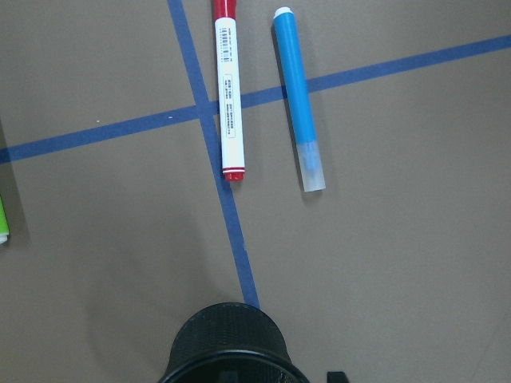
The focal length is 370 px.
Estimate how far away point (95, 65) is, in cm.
26.2
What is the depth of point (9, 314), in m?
0.250
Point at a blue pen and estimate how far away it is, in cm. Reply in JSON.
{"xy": [300, 104], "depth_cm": 26.4}
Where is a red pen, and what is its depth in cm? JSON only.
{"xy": [227, 96], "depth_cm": 25.7}
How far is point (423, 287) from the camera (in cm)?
27.9
